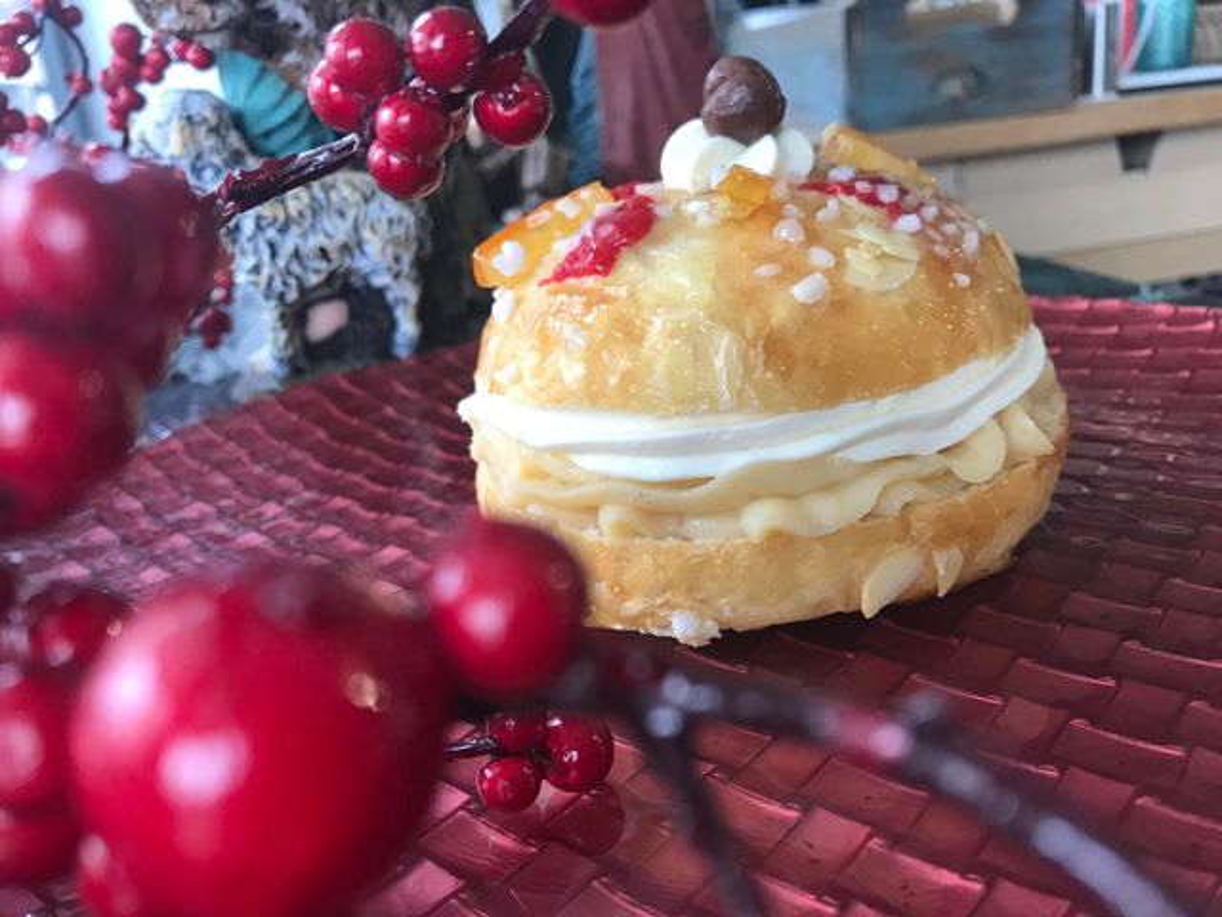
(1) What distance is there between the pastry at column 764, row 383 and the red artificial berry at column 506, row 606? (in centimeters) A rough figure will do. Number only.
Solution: 14
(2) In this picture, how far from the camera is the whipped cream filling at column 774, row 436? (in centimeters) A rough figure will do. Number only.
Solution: 30
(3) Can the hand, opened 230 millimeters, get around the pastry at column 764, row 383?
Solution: yes
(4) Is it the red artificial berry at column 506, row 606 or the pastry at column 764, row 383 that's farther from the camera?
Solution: pastry
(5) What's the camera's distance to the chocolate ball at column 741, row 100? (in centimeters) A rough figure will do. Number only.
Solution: 33
